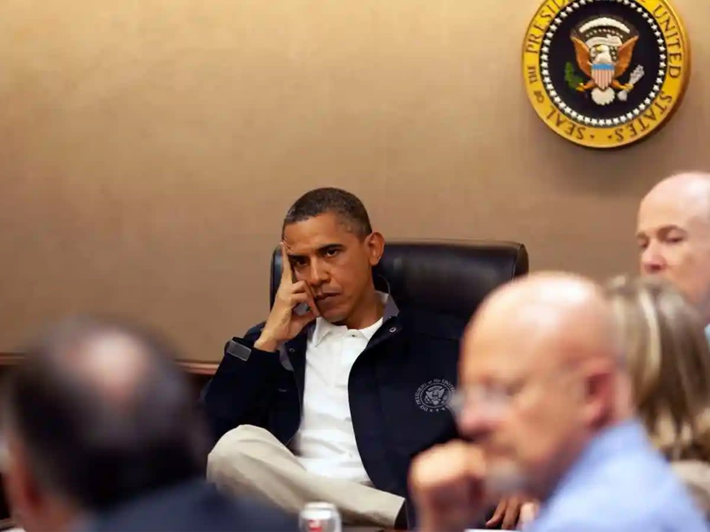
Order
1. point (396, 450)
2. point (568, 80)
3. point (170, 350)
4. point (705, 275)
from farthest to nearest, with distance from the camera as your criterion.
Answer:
1. point (568, 80)
2. point (396, 450)
3. point (705, 275)
4. point (170, 350)

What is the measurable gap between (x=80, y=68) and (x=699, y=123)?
2507 millimetres

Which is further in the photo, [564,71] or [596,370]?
[564,71]

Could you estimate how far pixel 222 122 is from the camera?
326 inches

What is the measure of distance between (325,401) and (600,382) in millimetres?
4013

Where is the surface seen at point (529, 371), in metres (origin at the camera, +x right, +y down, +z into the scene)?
(0.19, 0.11, 2.44)

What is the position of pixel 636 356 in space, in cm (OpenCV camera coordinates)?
(41, 13, 330)

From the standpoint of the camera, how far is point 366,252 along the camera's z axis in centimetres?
657

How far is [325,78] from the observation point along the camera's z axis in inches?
316

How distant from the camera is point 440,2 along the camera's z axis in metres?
7.77

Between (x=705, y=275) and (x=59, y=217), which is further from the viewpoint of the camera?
(x=59, y=217)

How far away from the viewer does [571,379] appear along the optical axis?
7.94 feet

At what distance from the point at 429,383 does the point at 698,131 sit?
1524mm

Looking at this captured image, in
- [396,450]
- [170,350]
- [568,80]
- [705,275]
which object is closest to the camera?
[170,350]

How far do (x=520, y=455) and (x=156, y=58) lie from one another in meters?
6.00

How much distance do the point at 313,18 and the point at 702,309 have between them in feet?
10.8

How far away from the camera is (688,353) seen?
10.8 feet

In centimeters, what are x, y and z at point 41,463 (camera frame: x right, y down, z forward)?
(-27, 17, 197)

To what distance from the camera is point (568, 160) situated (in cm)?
755

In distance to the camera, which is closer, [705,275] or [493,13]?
[705,275]

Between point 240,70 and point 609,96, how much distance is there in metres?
1.50

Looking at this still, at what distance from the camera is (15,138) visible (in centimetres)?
875

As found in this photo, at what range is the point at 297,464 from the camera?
221 inches
